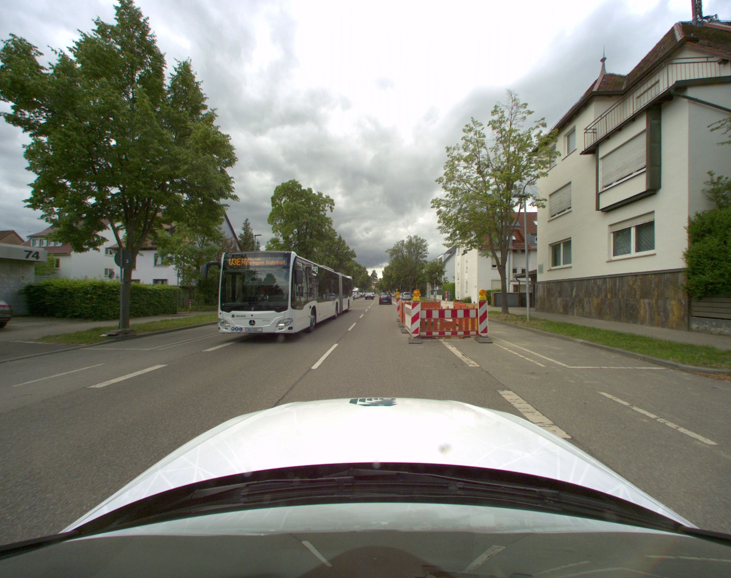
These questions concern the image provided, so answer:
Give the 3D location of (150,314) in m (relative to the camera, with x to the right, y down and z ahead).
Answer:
(-12.54, 1.46, 16.72)

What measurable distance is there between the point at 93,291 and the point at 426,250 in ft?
203

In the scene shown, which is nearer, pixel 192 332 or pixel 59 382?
pixel 59 382

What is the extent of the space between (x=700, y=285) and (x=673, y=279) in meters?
1.07

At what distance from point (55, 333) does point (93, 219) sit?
4.45 meters

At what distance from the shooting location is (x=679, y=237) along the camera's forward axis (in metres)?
9.68

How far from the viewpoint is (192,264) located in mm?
23539

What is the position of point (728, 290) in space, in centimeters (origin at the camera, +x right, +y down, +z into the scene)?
(1058, 5, 814)

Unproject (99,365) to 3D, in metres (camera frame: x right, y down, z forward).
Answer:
(-6.05, 1.72, 6.51)

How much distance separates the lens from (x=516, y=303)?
26.9 meters

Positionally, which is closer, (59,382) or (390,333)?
(59,382)

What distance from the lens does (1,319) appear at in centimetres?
1033

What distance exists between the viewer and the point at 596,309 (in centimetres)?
1343

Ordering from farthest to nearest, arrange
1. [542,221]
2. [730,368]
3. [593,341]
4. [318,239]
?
1. [318,239]
2. [542,221]
3. [593,341]
4. [730,368]

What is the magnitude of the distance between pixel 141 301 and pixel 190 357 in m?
11.9

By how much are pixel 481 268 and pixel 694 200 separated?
24399 mm

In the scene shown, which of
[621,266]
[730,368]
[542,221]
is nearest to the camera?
[730,368]

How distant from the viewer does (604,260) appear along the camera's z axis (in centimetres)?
1311

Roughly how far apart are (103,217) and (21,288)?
8.18m

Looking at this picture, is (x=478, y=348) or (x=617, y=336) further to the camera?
(x=617, y=336)

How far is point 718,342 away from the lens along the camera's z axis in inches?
292

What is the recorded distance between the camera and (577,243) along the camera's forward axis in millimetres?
14983

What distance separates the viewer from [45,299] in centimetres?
1471
